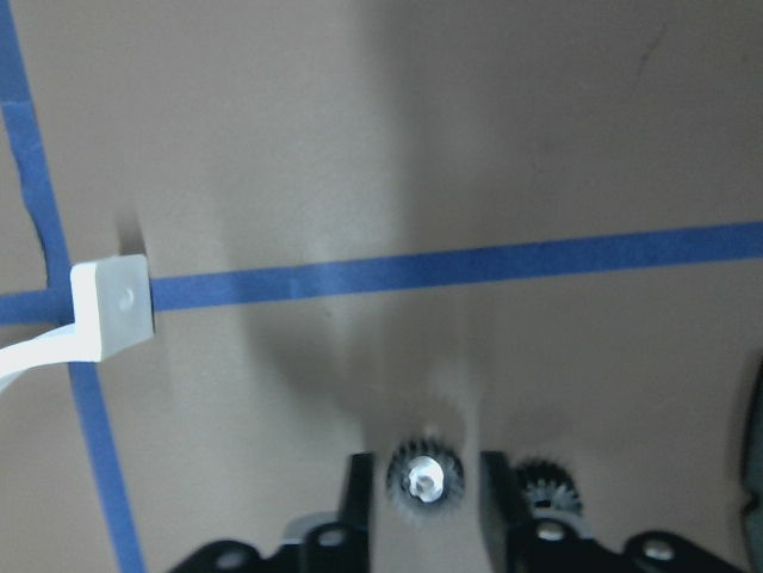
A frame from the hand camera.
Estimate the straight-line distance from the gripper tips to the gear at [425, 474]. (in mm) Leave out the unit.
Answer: 10
